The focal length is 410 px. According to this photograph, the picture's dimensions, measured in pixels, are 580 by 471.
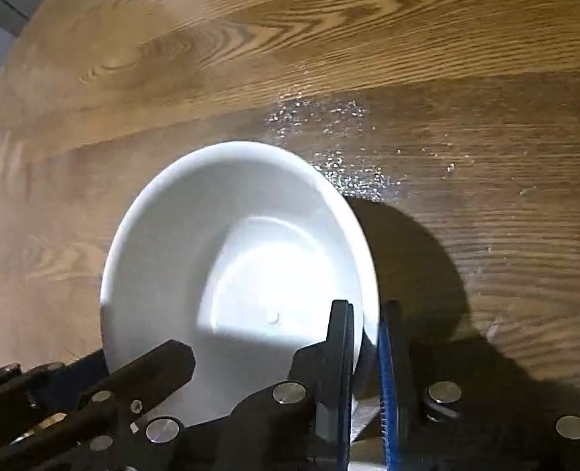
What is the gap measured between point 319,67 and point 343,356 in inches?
5.92

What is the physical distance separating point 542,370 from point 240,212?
0.132 metres

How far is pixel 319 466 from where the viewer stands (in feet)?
0.225

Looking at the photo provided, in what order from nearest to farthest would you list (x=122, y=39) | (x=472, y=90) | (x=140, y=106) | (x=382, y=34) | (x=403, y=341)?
1. (x=403, y=341)
2. (x=472, y=90)
3. (x=382, y=34)
4. (x=140, y=106)
5. (x=122, y=39)

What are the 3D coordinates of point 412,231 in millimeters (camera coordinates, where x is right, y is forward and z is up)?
(47, 155, 1)

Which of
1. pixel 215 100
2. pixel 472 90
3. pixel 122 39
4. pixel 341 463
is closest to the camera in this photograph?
pixel 341 463

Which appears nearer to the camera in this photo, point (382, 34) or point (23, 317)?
point (382, 34)

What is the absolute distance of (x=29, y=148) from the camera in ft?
1.089

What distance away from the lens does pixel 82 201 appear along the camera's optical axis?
261 millimetres

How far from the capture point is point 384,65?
0.584ft

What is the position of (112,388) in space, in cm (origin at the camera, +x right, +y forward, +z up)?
(-5.9, 11.9, -4.9)

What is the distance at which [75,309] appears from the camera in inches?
9.44

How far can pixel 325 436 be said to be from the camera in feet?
0.238

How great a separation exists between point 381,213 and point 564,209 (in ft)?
0.240

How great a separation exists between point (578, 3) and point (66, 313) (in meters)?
0.346

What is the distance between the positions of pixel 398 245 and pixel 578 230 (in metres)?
0.071

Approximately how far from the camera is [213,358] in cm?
17.3

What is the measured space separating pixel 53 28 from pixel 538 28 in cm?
50.8

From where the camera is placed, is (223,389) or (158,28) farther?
(158,28)

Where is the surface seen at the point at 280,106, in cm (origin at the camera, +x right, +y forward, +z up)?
(-0.6, 20.0, 6.4)

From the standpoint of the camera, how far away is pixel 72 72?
1.075 ft

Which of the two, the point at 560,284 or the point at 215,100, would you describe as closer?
the point at 560,284

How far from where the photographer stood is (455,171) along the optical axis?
0.500 feet
